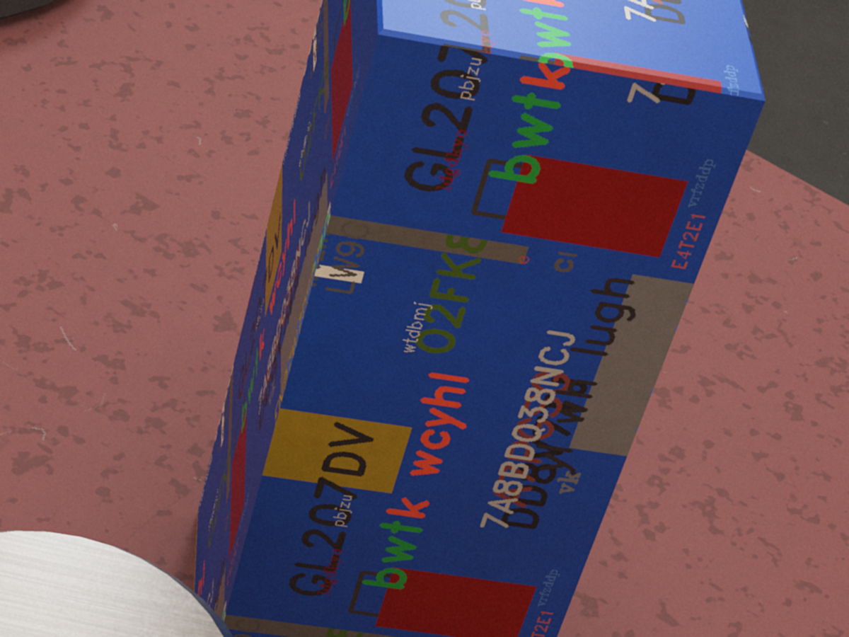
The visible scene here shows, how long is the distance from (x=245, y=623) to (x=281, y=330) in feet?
0.217

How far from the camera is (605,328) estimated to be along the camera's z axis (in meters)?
0.478

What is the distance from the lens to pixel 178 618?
0.442m

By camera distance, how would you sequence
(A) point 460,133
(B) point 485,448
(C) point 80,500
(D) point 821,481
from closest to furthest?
1. (A) point 460,133
2. (B) point 485,448
3. (C) point 80,500
4. (D) point 821,481

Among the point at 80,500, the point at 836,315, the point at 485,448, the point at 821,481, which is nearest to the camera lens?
the point at 485,448

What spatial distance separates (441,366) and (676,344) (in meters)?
0.238

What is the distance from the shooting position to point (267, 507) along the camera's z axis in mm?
506

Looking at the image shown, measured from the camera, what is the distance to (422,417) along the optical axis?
492mm

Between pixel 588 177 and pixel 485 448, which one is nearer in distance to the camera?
pixel 588 177

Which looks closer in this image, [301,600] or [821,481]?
[301,600]

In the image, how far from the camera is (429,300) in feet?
1.549

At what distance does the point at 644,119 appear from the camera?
44.7 cm

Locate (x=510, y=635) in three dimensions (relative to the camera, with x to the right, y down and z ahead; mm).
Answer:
(18, 67, 533)

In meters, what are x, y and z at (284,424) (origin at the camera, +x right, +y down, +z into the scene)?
(-0.027, 0.021, 0.491)

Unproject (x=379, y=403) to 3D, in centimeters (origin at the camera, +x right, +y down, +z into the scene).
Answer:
(-0.9, 1.6, 48.9)

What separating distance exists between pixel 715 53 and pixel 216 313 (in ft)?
0.829

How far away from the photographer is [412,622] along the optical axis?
1.737 ft

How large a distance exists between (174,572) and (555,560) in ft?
0.393

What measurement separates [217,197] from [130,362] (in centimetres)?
7.7

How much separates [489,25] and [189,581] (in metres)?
0.206

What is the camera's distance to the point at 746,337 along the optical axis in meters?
0.721

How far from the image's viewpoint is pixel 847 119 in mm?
2515
